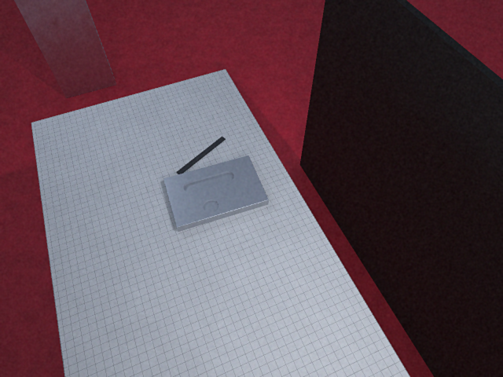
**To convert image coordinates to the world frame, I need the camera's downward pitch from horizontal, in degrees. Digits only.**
55

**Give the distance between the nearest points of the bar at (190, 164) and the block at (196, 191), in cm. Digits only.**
1.1

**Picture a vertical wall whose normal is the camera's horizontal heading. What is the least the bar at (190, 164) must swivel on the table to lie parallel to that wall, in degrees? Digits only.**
48

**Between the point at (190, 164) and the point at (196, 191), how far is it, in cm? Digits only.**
9.5

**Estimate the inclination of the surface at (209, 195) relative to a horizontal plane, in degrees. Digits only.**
0

